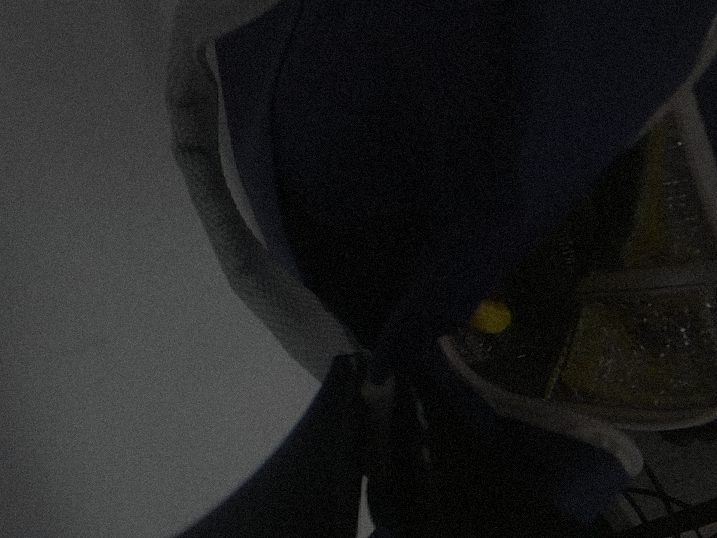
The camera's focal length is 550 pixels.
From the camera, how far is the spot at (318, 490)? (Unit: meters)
approximately 0.070 m

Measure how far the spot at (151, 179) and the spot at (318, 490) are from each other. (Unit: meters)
approximately 0.277 m

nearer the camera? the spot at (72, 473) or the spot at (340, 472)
the spot at (340, 472)

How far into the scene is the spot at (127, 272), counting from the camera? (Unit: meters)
approximately 0.321 m

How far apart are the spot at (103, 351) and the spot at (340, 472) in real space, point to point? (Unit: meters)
approximately 0.292 m

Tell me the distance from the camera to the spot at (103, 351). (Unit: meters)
approximately 0.326 m

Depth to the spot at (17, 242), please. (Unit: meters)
approximately 0.306 m

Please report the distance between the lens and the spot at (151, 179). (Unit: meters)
approximately 0.314 m

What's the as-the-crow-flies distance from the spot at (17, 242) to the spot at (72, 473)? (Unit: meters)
approximately 0.141 m

